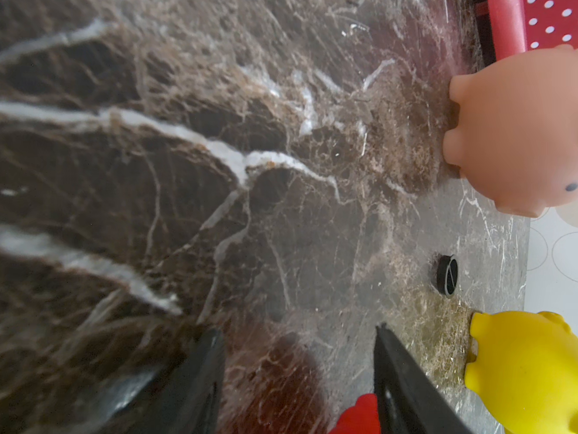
the pale pink piggy bank near (x=540, y=142) distance from viewpoint = 196 mm.
the yellow piggy bank near (x=532, y=374) in-plane gripper correction = Right by 225 mm, then down by 194 mm.
Own-frame vertical fingertip shift toward the pale pink piggy bank near (x=540, y=142) = Up.
lateral correction for the pale pink piggy bank near (x=540, y=142) = Right.
depth at the yellow piggy bank near (x=532, y=374) = 280 mm.
